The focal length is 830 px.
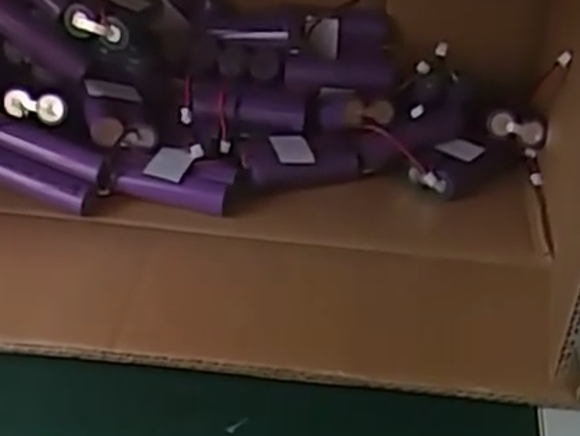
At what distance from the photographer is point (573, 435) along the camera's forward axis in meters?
0.349

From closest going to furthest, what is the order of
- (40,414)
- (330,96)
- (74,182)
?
1. (40,414)
2. (74,182)
3. (330,96)

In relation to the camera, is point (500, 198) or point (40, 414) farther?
point (500, 198)

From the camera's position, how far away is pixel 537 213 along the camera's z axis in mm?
481

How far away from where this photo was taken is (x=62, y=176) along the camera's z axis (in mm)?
455

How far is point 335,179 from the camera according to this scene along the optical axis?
495 mm

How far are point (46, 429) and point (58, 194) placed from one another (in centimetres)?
14.9

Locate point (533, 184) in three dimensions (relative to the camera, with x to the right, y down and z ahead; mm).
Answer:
(149, -20, 504)

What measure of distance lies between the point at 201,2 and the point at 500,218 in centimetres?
22.8

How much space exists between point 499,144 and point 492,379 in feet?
0.624

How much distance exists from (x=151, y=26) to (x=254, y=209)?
0.469 feet

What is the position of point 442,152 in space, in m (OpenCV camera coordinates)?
(0.092, -0.039, 0.504)

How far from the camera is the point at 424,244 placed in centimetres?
45.4

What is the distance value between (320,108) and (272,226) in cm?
8.8

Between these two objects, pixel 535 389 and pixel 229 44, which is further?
pixel 229 44

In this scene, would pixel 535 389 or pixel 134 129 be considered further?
pixel 134 129

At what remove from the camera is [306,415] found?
1.161ft

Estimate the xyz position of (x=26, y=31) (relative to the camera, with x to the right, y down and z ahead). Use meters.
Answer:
(-0.146, -0.103, 0.489)

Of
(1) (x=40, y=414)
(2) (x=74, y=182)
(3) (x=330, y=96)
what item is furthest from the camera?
(3) (x=330, y=96)

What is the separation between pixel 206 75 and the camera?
1.718 ft

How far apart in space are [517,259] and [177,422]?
0.208m

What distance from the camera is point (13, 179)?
45.9 centimetres

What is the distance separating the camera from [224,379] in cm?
37.0
